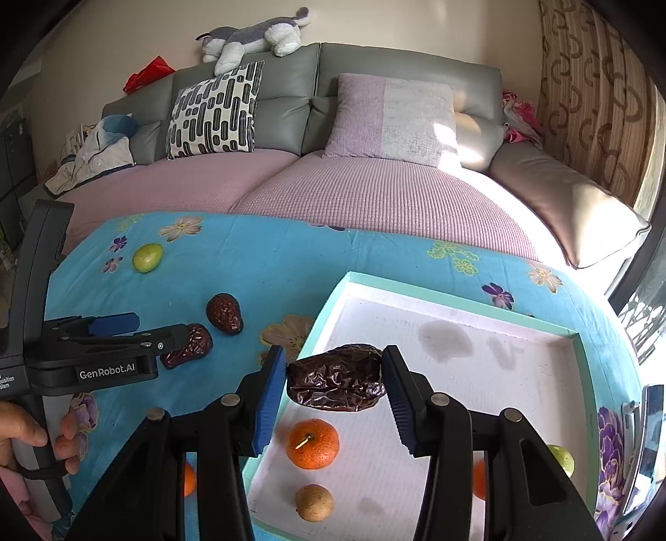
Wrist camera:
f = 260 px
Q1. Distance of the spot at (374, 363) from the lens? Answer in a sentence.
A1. In camera coordinates, the spot at (374, 363) has a depth of 4.5 inches.

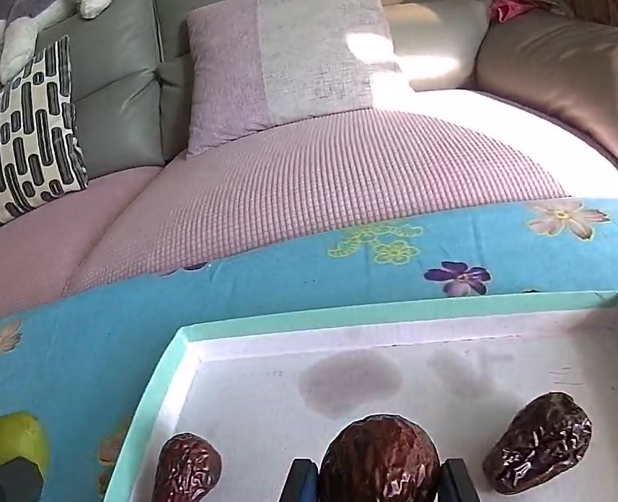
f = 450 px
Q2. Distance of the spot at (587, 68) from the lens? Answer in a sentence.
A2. In camera coordinates, the spot at (587, 68) has a depth of 20.5 inches.

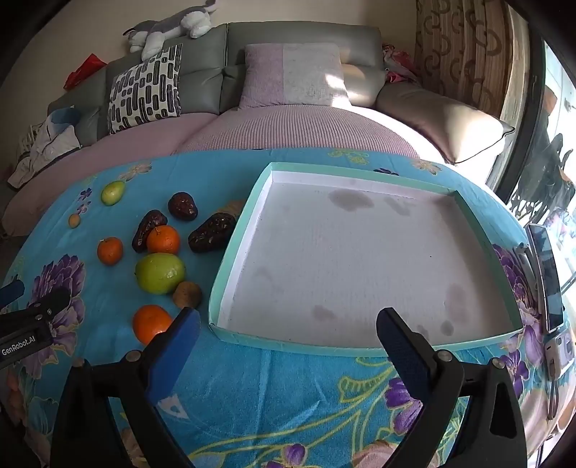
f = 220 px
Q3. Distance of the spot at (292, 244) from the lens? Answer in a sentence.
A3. In camera coordinates, the spot at (292, 244) has a depth of 8.8 inches.

